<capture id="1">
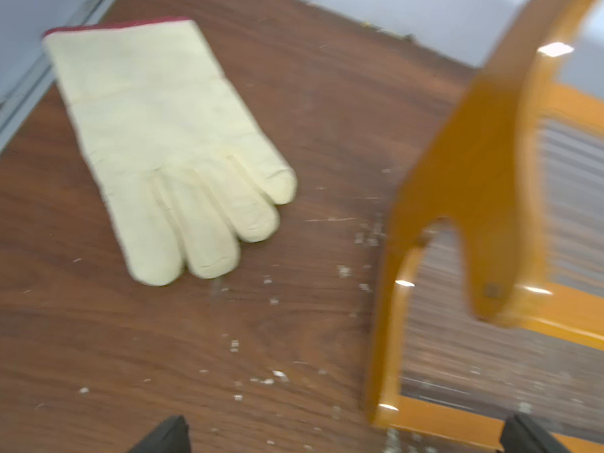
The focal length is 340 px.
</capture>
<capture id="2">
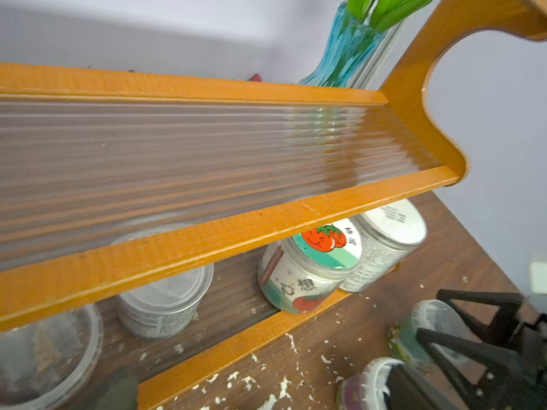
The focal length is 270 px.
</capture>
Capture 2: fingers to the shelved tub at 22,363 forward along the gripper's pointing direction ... 38 mm.
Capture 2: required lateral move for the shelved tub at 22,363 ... Left.
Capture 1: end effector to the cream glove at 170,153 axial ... 214 mm.
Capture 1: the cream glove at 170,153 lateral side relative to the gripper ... Left.
